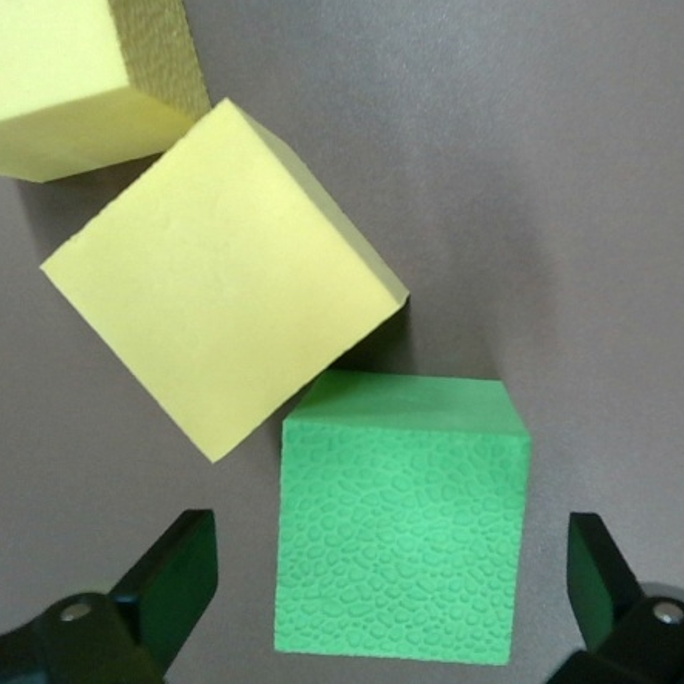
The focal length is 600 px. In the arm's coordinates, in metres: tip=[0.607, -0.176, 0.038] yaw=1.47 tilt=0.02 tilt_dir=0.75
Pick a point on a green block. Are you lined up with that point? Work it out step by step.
Green block: at (402, 522)
Going straight down, the gripper lands at: (392, 546)
Gap right in the picture ≈ 0.003 m
Gap up in the picture ≈ 0.015 m
Picture right, in the arm's axes = (cos(yaw), sin(yaw)) = (cos(1.47), sin(1.47)) = (0.101, 0.995)
Picture up, in the arm's axes = (-sin(yaw), cos(yaw)) = (-0.995, 0.101)
Move = gap right × picture right + gap up × picture up = 0.003 × (0.101, 0.995) + 0.015 × (-0.995, 0.101) = (-0.015, 0.005) m
New position = tip + move = (0.607, -0.176) + (-0.015, 0.005) = (0.592, -0.171) m
Distance to move = √((-0.015)² + 0.005²) = 0.016 m
Lined up (within 0.02 m)? 0.016 < 0.02, so yes
